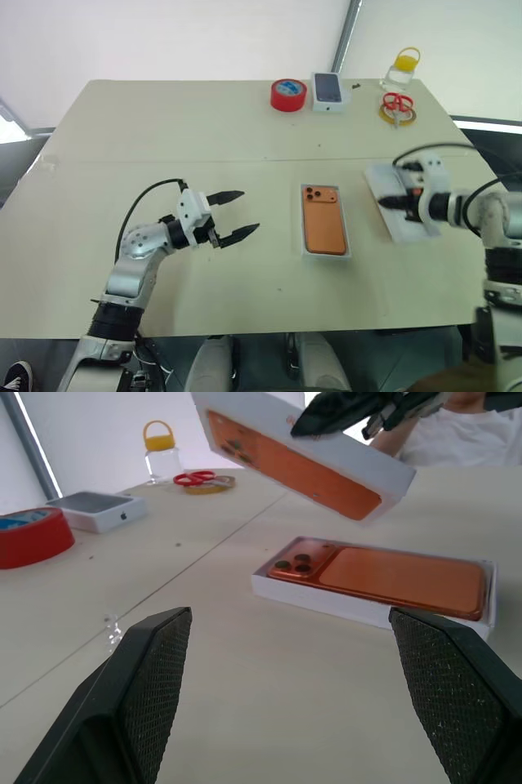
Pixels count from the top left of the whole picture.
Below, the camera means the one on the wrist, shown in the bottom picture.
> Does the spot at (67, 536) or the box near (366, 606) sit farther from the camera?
I think the spot at (67, 536).
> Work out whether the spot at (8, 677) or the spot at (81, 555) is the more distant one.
The spot at (81, 555) lies farther out.
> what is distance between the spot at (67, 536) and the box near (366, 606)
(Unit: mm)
About 430 mm apart.
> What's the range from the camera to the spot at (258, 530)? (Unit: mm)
Approximately 434 mm.
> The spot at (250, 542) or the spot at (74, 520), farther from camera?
The spot at (74, 520) is further away.
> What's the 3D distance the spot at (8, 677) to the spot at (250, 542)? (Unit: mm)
I'd say 270 mm.
